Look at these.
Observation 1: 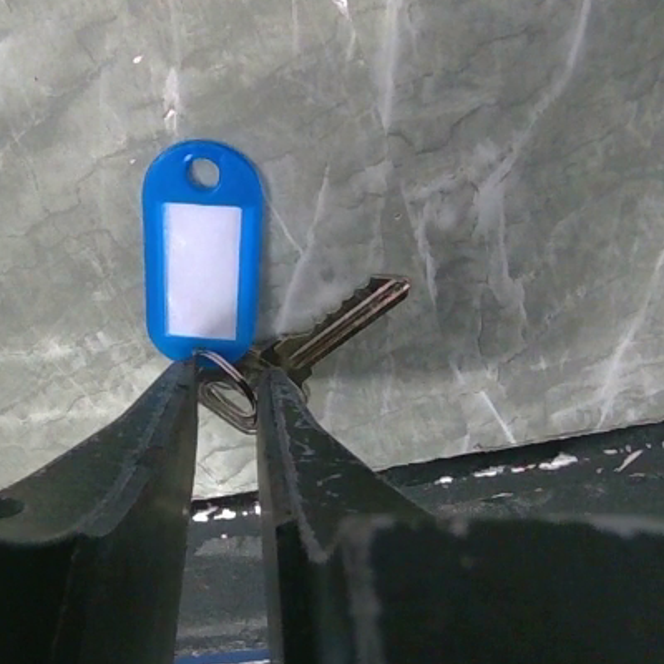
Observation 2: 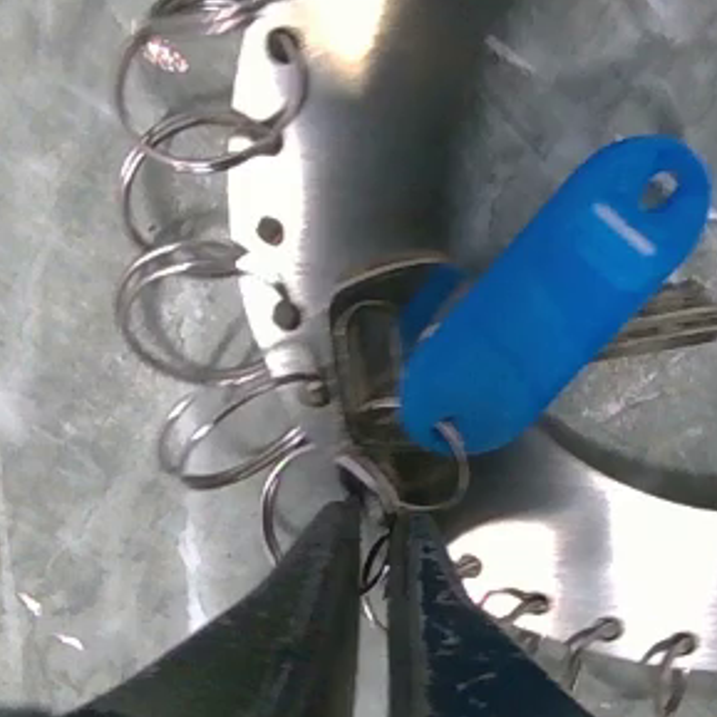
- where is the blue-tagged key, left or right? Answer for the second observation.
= right
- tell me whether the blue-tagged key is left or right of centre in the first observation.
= left
